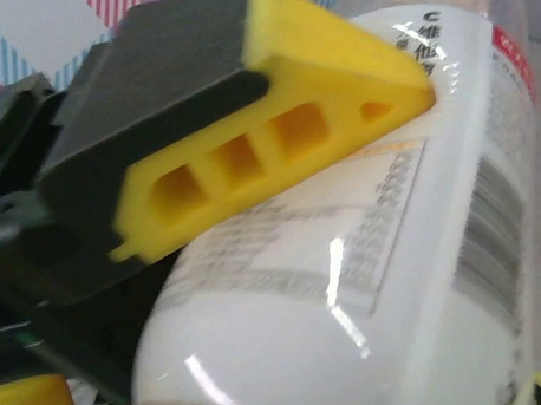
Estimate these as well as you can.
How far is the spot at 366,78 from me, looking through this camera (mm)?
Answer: 76
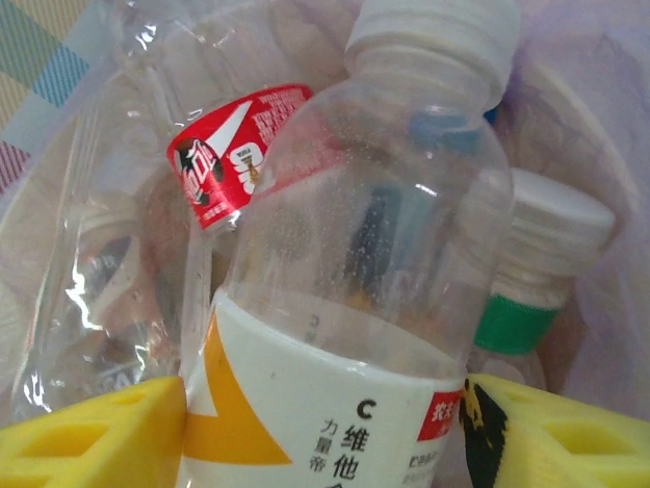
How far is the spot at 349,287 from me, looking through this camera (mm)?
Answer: 90
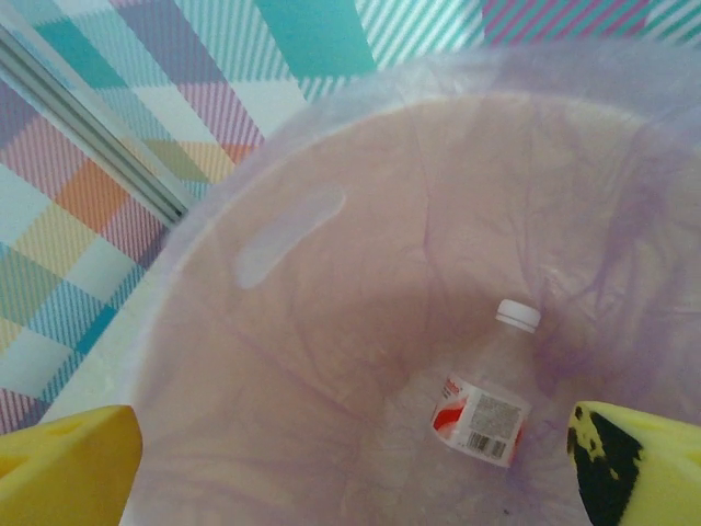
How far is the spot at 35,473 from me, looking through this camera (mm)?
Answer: 65
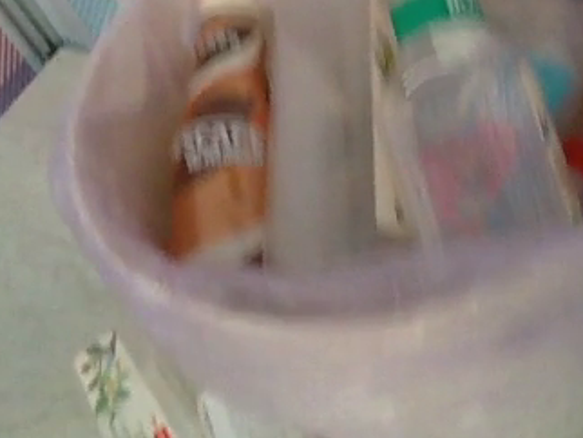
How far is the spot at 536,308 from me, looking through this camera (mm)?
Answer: 208
